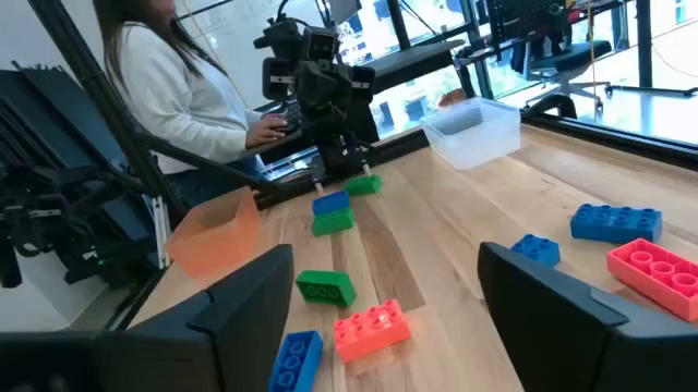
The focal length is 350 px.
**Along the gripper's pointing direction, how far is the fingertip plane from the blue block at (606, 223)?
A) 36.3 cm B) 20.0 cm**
B

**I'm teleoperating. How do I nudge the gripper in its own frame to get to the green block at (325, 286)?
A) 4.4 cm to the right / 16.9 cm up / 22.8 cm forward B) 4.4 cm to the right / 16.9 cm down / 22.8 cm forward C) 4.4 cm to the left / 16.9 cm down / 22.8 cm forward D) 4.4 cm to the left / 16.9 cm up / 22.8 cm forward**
C

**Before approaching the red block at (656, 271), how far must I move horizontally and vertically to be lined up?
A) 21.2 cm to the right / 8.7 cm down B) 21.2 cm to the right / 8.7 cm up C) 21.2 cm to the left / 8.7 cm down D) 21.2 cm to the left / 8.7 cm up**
A

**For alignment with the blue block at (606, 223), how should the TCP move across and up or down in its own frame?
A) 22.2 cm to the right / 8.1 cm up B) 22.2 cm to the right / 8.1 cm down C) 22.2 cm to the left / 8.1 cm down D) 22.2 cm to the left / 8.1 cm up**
B

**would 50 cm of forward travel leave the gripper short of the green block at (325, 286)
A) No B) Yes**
A

